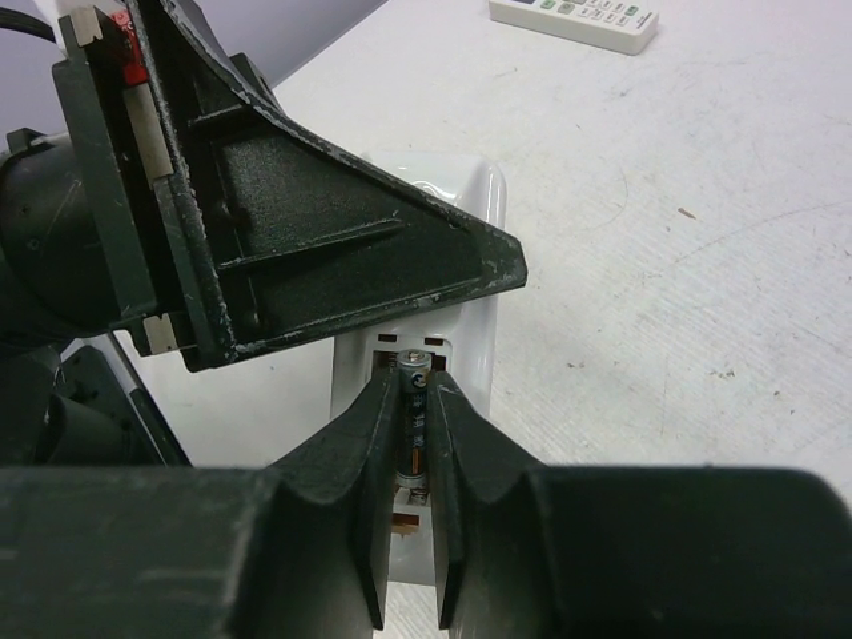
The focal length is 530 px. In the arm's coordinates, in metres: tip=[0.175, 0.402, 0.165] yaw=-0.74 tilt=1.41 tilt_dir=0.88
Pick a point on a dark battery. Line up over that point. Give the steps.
Dark battery: pixel (413, 362)
Where the gripper would land: (412, 383)
Gap right in the image ≈ 0.002 m
Gap up in the image ≈ 0.003 m
Image right, in the arm's axes = (cos(yaw), sin(yaw)) = (cos(-0.74), sin(-0.74)) = (0.738, -0.674)
Image up, in the arm's axes = (-sin(yaw), cos(yaw)) = (0.674, 0.738)
Move = gap right × image right + gap up × image up = 0.002 × (0.738, -0.674) + 0.003 × (0.674, 0.738) = (0.003, 0.001) m
Target = tip + move = (0.175, 0.402) + (0.003, 0.001) = (0.178, 0.403) m
Distance to move = √(0.003² + 0.001²) = 0.003 m
Already lined up (within 0.02 m)? 0.003 < 0.02, so yes
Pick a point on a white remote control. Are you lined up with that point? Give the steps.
White remote control: pixel (622, 27)
Where the gripper would land: (412, 383)
Gap right in the image ≈ 0.130 m
Gap up in the image ≈ 0.347 m
Image right, in the arm's axes = (cos(yaw), sin(yaw)) = (cos(-0.74), sin(-0.74)) = (0.738, -0.674)
Image up, in the arm's axes = (-sin(yaw), cos(yaw)) = (0.674, 0.738)
Move = gap right × image right + gap up × image up = 0.130 × (0.738, -0.674) + 0.347 × (0.674, 0.738) = (0.330, 0.168) m
Target = tip + move = (0.175, 0.402) + (0.330, 0.168) = (0.505, 0.570) m
Distance to move = √(0.330² + 0.168²) = 0.370 m
Lined up (within 0.02 m)? 0.370 ≥ 0.02, so no
